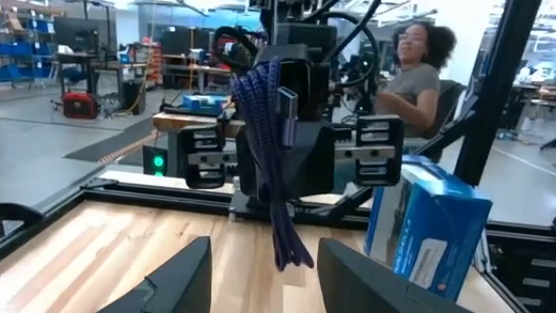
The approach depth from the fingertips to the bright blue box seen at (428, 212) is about 26 cm.
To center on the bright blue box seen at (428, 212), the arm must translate right.
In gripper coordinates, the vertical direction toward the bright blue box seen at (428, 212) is down.
